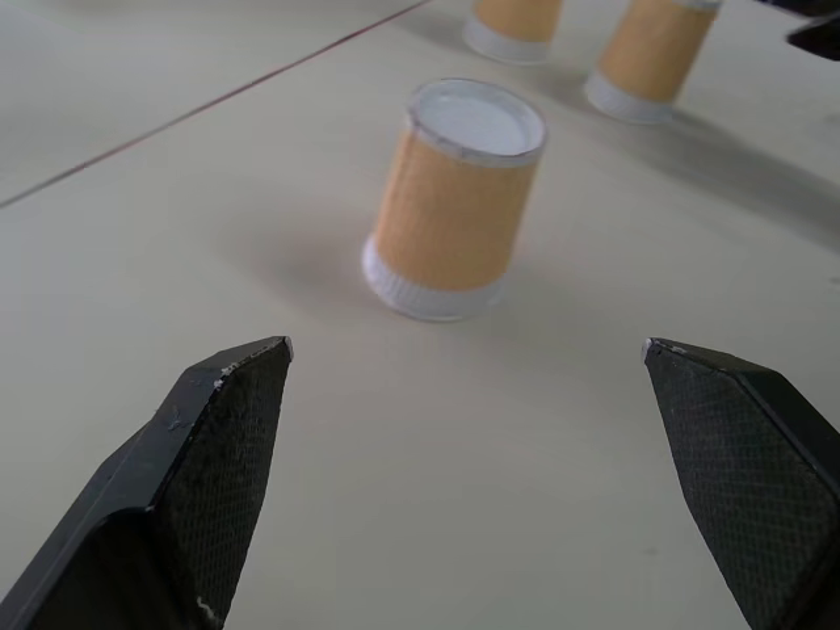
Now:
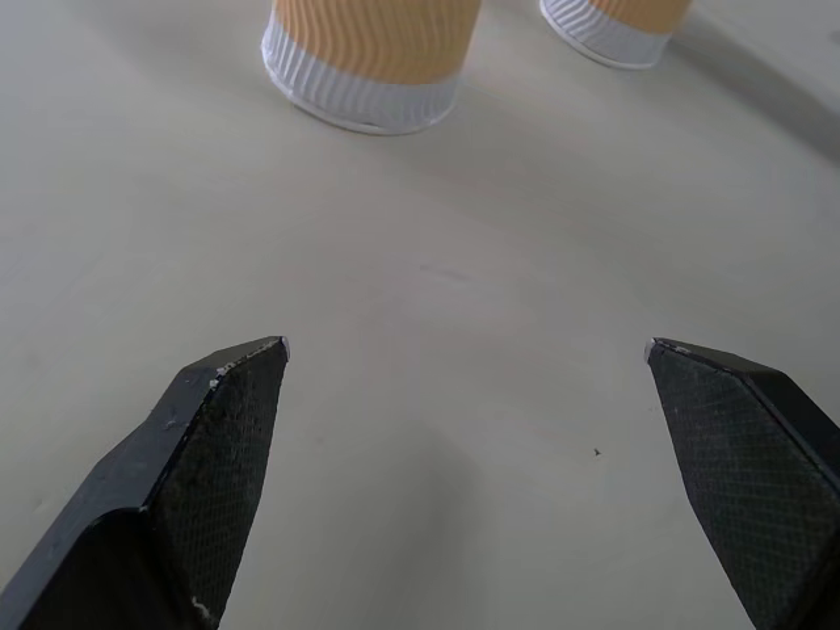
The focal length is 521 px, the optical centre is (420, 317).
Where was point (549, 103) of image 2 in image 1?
[576, 256]
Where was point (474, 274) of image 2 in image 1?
[543, 423]
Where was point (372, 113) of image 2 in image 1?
[449, 304]
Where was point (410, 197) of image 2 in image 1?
[485, 366]
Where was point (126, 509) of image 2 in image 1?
on the gripper
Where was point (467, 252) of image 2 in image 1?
[535, 405]
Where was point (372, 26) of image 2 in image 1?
[448, 254]
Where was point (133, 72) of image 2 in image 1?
[277, 300]
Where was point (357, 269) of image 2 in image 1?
[459, 434]
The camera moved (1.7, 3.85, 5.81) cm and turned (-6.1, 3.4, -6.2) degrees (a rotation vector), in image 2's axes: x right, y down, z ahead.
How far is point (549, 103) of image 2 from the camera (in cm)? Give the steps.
Match in image 1: (576, 256)
Lens distortion: small
With the camera's turn undone = (576, 256) rotated by (6.1, -3.4, 6.2) degrees = (554, 216)
Disparity in y = 216 - 103 = 113 px
Pixels from centre = 216 - 317 = -101 px
Depth = (focal length * move down - pixels from centre * move ahead) / disparity = (521 * 3.85 - (-101) * 5.81) / 113 = (2005.85 - (-586.81)) / 113 = 2592.66 / 113 = 22.9 cm
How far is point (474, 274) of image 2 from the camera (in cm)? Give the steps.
Match in image 1: (543, 423)
Lens distortion: small
With the camera's turn undone = (543, 423) rotated by (6.1, -3.4, 6.2) degrees = (500, 376)
Disparity in y = 376 - 274 = 102 px
Pixels from centre = 376 - 317 = 59 px
Depth = (focal length * move down - pixels from centre * move ahead) / disparity = (521 * 3.85 - 59 * 5.81) / 102 = (2005.85 - 342.79) / 102 = 1663.06 / 102 = 16.3 cm
